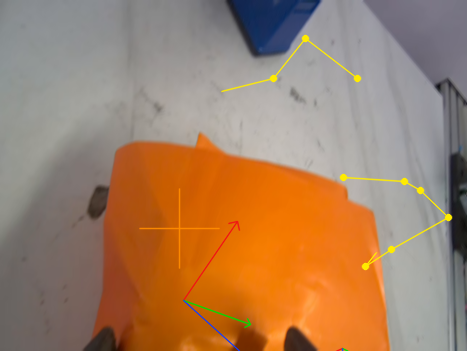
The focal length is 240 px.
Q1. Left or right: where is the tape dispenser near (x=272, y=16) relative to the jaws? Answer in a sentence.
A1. I'd say right.

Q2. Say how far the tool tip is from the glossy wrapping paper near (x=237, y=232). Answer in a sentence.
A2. It measures 0.044 metres.

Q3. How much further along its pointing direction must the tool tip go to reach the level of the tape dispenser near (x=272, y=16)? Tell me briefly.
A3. 0.250 metres more.

